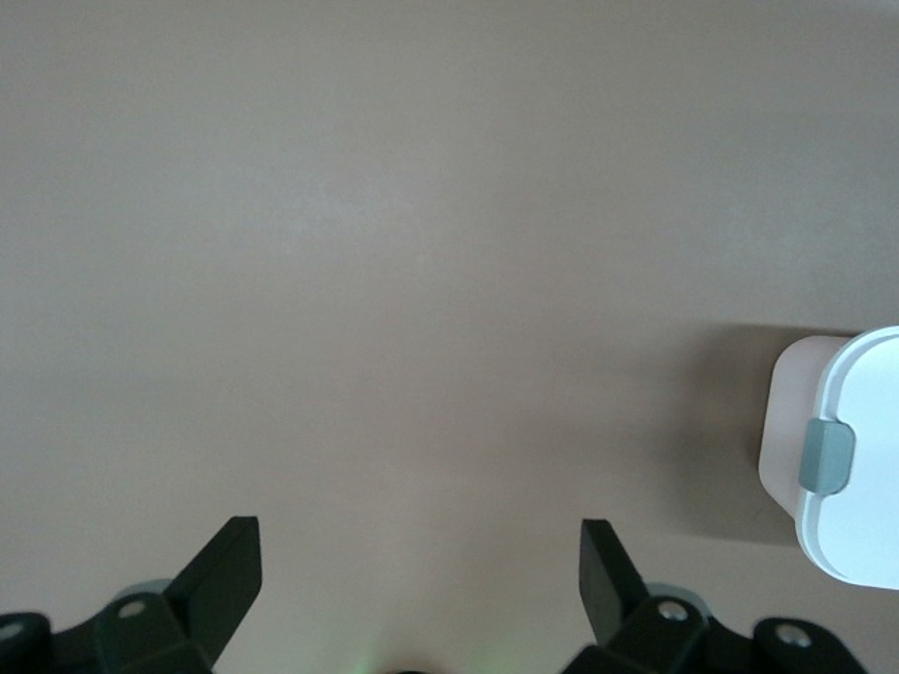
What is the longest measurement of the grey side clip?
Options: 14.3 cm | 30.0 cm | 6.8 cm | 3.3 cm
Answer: 6.8 cm
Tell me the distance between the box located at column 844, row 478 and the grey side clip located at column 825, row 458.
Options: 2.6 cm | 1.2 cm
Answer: 2.6 cm
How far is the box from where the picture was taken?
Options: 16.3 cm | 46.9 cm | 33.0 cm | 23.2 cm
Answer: 46.9 cm
